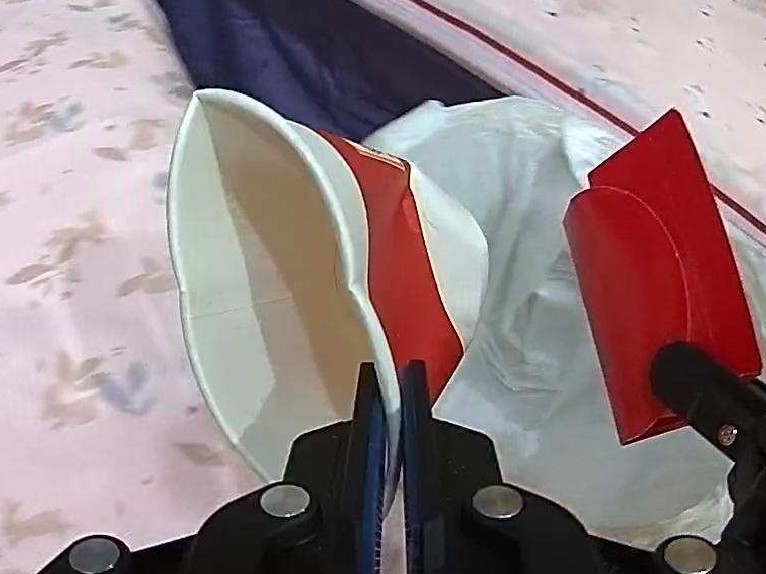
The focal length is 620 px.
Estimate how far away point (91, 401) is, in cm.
20.9
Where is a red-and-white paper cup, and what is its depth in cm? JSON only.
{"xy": [298, 234], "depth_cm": 14.1}
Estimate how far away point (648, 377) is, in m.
0.175
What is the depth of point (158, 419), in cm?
21.1
